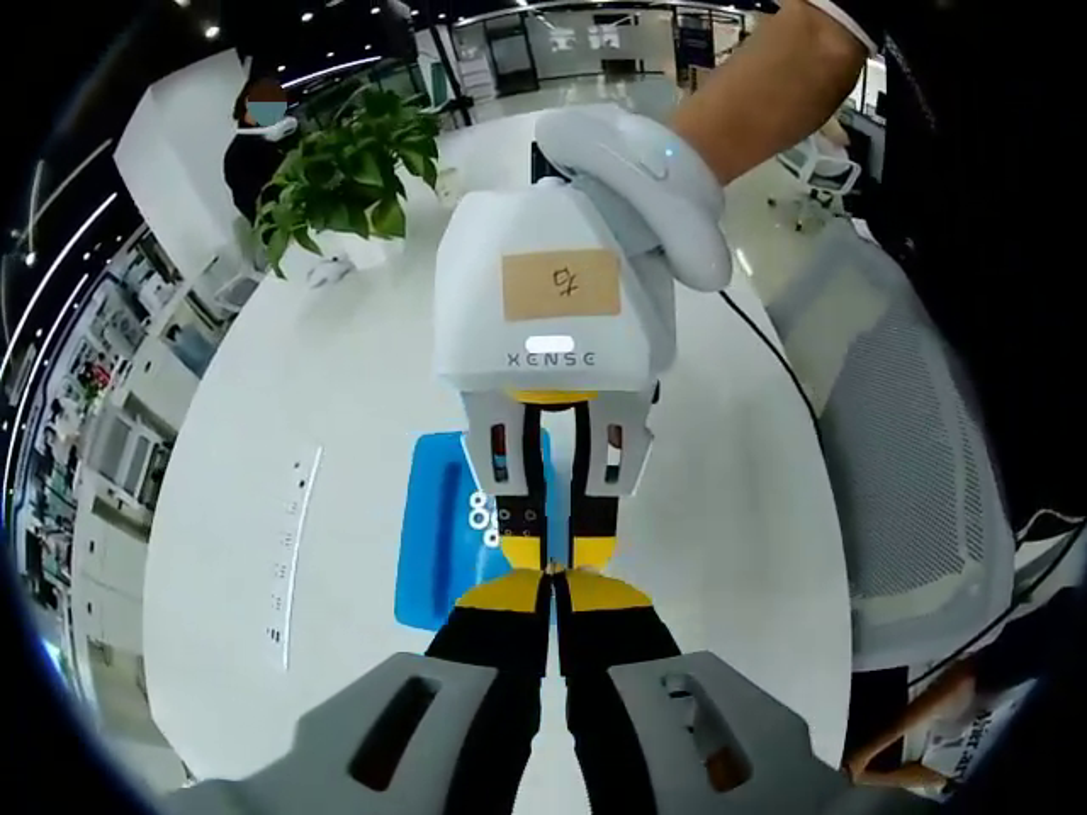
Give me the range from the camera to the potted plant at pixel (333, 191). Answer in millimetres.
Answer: 414 millimetres, roughly.
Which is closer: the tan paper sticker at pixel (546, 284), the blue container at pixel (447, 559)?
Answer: Going with the tan paper sticker.
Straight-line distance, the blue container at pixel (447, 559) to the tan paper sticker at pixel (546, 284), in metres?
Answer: Roughly 0.289 metres in a straight line.
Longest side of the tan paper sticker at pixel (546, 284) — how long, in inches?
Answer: 1.0 inches or so.
